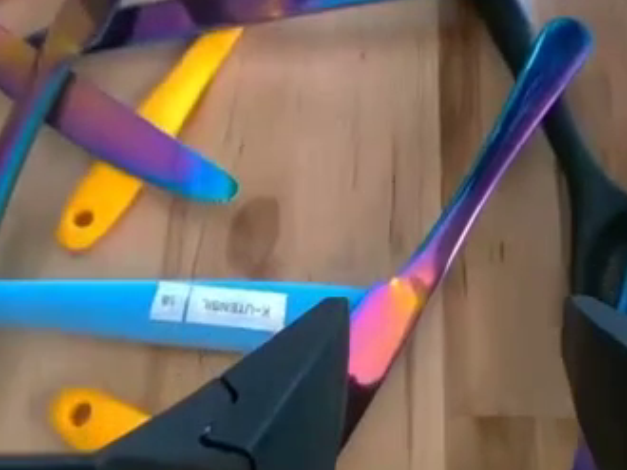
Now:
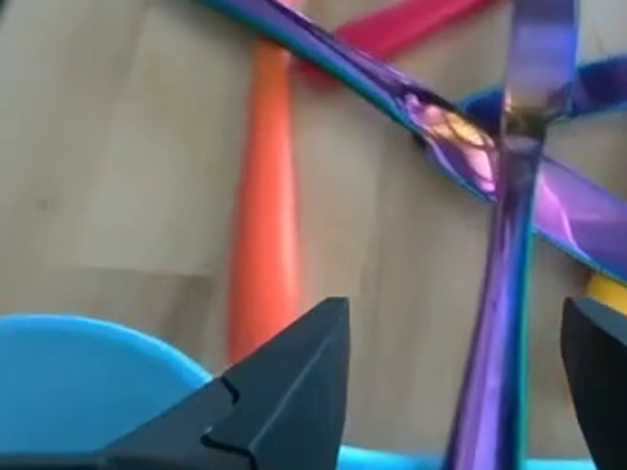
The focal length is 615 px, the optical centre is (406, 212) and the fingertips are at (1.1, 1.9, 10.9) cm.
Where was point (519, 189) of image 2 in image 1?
[38, 93]
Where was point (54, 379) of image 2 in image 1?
out of view
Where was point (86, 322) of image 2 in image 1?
out of view
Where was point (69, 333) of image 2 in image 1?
out of view
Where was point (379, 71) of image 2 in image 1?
out of view
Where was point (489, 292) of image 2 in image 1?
out of view
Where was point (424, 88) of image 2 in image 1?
out of view
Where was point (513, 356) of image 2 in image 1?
out of view
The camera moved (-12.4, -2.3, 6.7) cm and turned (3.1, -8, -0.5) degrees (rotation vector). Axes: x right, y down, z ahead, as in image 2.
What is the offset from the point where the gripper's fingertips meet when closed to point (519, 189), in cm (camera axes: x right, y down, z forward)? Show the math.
Match in image 1: (38, 93)
Lens distortion: small
Corrected for the turn = (38, 93) rotated by (-3.1, 8, 0.5) degrees = (150, 132)
Disparity in x = 150 - 519 = -369 px
Pixels from centre = 150 - 406 = -256 px
Depth = (focal length × move right - pixels from centre × move ahead) / disparity = (615 × (-12.4) - (-256) × 6.7) / (-369) = (-7626 - (-1715.2)) / (-369) = -5910.8 / (-369) = 16.0 cm
Right of the camera = (x - centre x) × depth / focal length = (519 - 406) × 16.0 / 615 = 2.9 cm
Down from the camera = (y - centre y) × depth / focal length = (189 - 212) × 16.0 / 615 = -0.6 cm
Offset = (right, down, depth) - fingertips = (2.9, -0.6, 16.0) - (1.1, 1.9, 10.9) = (1.8, -2.5, 5.1) cm
If I closed now, would that point be between the fingertips? no
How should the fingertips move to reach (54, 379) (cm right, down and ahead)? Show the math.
Match in image 1: out of view, so can't triangulate
Depth by eye ≈ 13.7 cm
Right of the camera ≈ -8.0 cm
Down from the camera ≈ 3.8 cm
Offset = (right, down, depth) - fingertips = (-8.0, 3.8, 13.7) - (1.1, 1.9, 10.9) = (-9.1, 1.9, 2.8) cm
If I closed now, would that point be between the fingertips? no
